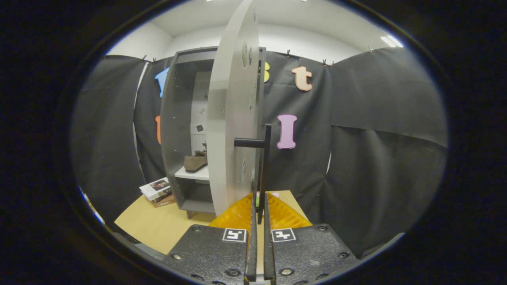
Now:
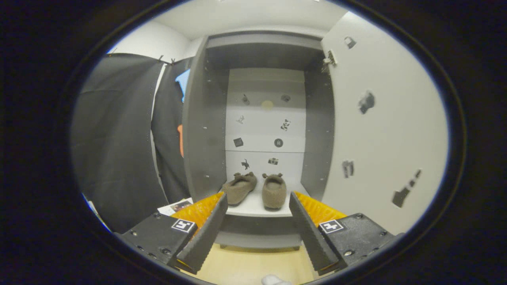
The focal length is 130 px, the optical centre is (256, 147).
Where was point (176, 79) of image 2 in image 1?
[156, 77]
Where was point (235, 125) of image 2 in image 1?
[198, 115]
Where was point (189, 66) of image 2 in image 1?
[167, 66]
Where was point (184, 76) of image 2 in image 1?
[163, 75]
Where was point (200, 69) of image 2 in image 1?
[173, 79]
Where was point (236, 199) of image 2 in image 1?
[193, 166]
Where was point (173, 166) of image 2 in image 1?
[151, 151]
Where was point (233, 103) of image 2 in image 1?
[196, 99]
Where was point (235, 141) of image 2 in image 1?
[197, 127]
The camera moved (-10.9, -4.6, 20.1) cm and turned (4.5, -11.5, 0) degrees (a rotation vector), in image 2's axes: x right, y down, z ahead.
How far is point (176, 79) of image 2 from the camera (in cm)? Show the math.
Same point in image 1: (156, 77)
Lens distortion: too large to triangulate
Estimated depth ≈ 74.7 cm
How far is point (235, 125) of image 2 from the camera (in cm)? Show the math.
Same point in image 1: (198, 115)
Lens distortion: too large to triangulate
Estimated depth ≈ 57.4 cm
